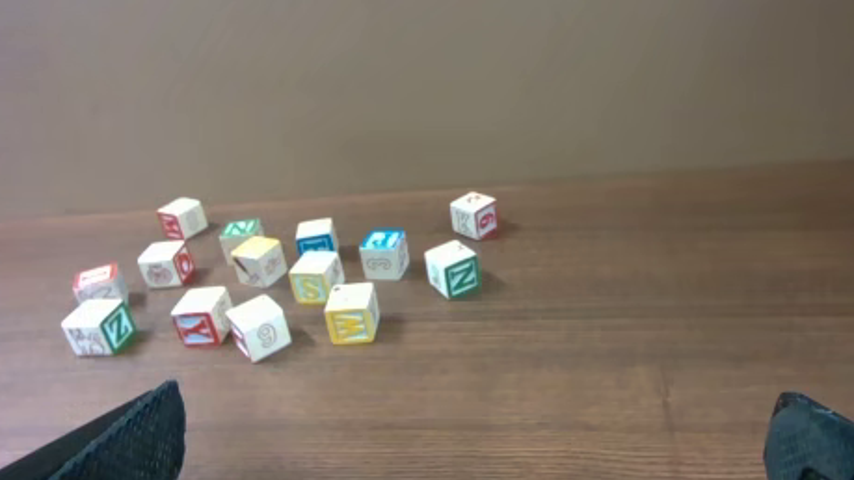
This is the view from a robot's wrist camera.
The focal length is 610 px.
With a dark bar growing down from the image's top, would the yellow-faced cube at (352,309) stay uncovered longer than the topmost cube at (475,209)?

Yes.

If the gripper closed right now aiming at the yellow-faced cube at (352,309), on which side of the gripper, from the camera's view, would the yellow-faced cube at (352,309) be left behind, right or left?

Left.

